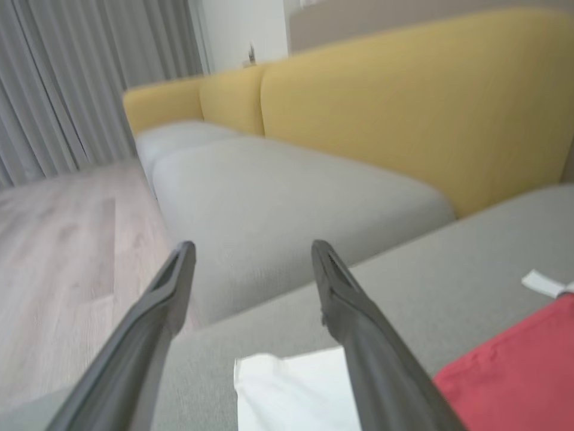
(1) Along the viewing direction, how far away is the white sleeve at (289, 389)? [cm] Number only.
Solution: 24.3
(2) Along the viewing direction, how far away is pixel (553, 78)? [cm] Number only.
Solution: 59.1
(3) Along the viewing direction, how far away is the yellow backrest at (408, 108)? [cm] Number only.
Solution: 76.0
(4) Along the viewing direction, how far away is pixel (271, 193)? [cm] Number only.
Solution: 68.3
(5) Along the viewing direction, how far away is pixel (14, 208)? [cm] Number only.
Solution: 197.3
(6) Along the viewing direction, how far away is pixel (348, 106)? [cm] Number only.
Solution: 94.1
